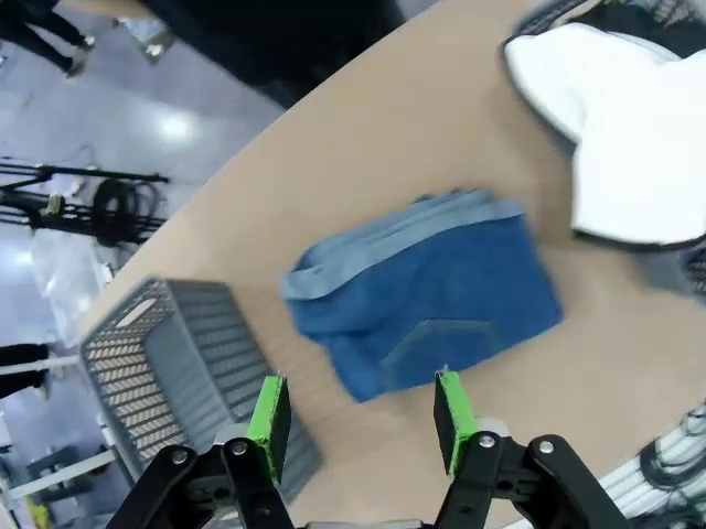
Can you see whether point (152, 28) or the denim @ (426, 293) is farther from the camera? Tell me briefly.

It's point (152, 28).

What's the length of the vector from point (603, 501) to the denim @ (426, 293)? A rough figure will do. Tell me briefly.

My estimate is 340 mm.

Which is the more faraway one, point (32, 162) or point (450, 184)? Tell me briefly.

It's point (32, 162).

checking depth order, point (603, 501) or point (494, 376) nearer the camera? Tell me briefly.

Closer: point (603, 501)

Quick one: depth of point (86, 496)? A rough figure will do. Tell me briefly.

2009 mm.

